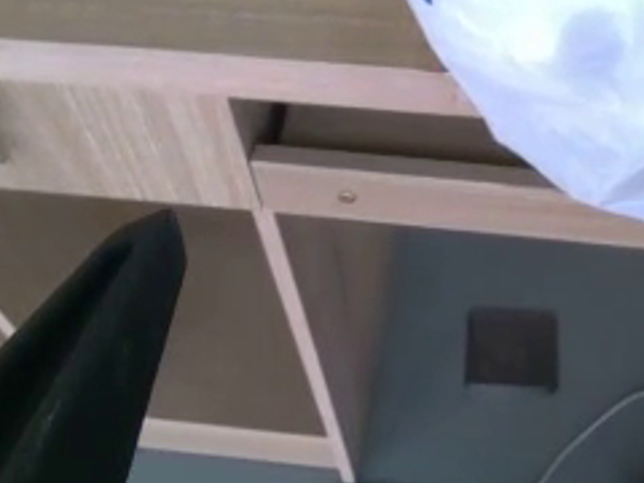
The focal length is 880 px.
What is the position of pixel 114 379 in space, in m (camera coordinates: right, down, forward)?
(-0.025, 0.017, 0.111)

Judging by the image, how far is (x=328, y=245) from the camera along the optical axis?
0.756 meters

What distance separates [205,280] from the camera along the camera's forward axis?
3.518 ft

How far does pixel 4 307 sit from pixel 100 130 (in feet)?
1.112

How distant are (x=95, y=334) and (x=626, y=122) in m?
0.277

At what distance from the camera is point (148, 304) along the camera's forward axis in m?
0.123

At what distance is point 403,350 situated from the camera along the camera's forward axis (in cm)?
111.6

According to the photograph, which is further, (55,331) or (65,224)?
(65,224)

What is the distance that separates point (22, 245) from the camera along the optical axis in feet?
2.695

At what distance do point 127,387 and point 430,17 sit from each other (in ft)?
0.915

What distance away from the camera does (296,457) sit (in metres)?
1.030

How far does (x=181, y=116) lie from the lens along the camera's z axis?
0.505 m

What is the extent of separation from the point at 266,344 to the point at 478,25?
71.1 centimetres

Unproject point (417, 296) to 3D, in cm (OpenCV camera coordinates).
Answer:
(12.9, 7.5, 115.7)

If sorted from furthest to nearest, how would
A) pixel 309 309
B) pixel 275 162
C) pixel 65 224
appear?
pixel 65 224 > pixel 309 309 > pixel 275 162

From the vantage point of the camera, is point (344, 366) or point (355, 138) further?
point (344, 366)

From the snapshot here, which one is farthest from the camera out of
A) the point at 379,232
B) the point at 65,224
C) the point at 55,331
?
the point at 379,232

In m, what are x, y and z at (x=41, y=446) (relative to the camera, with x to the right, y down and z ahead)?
(-0.028, 0.021, 0.093)

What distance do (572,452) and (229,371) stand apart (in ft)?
1.349

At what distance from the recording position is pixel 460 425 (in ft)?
3.443

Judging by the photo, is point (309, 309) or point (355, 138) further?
point (309, 309)

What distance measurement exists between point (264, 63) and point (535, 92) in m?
0.146

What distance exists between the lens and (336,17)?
1.459 ft
